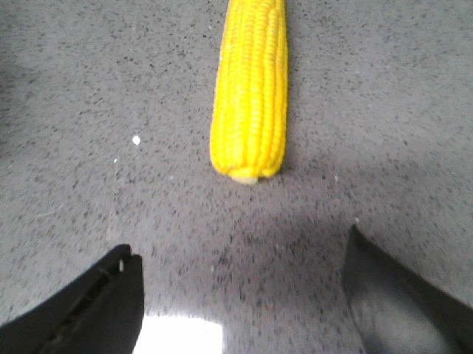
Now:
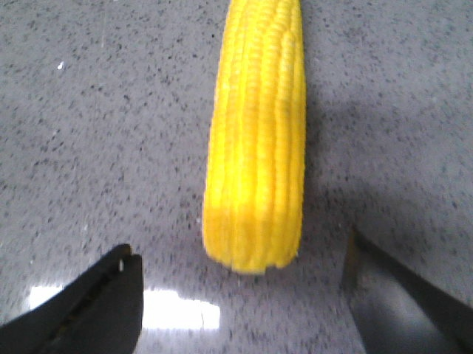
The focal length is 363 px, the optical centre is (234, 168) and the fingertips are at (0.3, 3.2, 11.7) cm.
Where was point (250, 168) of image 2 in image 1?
[245, 98]
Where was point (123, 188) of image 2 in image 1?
[147, 131]
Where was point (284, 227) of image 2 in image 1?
[271, 141]
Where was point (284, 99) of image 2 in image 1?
[270, 52]
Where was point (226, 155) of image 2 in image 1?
[228, 91]
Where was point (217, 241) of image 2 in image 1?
[221, 152]
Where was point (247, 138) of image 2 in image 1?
[244, 78]
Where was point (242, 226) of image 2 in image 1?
[240, 137]
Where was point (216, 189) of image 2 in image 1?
[221, 116]
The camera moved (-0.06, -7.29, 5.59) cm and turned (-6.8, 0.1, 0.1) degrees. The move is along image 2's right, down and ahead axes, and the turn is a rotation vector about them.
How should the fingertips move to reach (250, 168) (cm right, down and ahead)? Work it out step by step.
In image 1: (245, 98)
Lens distortion: small
Without the rotation = (245, 98) rotated by (6.8, -0.1, -0.1) degrees = (245, 52)
Parallax in y = 52 - 168 = -116 px
Pixels from centre = 52 - 168 = -116 px
Depth = (focal length * move down - pixels from centre * move ahead) / parallax = (363 * (-7.29) - (-116) * 5.59) / (-116) = (-2646.27 - (-648.44)) / (-116) = -1997.83 / (-116) = 17.2 cm
Right of the camera = (x - centre x) * depth / focal length = (250 - 234) * 17.2 / 363 = 0.8 cm
Down from the camera = (y - centre y) * depth / focal length = (168 - 168) * 17.2 / 363 = 0.0 cm
Offset = (right, down, depth) - fingertips = (0.8, 0.0, 17.2) - (0.3, 3.2, 11.7) = (0.5, -3.2, 5.5) cm
Is that point where the fingertips would close? no
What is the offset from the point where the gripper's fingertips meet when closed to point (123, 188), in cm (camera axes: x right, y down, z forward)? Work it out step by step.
In image 1: (147, 131)
Lens distortion: small
Without the rotation = (147, 131) rotated by (6.8, -0.1, -0.1) degrees = (145, 87)
Parallax in y = 87 - 188 = -101 px
Pixels from centre = 87 - 168 = -81 px
Depth = (focal length * move down - pixels from centre * move ahead) / parallax = (363 * (-7.29) - (-81) * 5.59) / (-101) = (-2646.27 - (-452.79)) / (-101) = -2193.48 / (-101) = 21.7 cm
Right of the camera = (x - centre x) * depth / focal length = (123 - 234) * 21.7 / 363 = -6.6 cm
Down from the camera = (y - centre y) * depth / focal length = (188 - 168) * 21.7 / 363 = 1.2 cm
Offset = (right, down, depth) - fingertips = (-6.6, 1.2, 21.7) - (0.3, 3.2, 11.7) = (-6.9, -2.0, 10.0) cm
Is that point where the fingertips would close? no
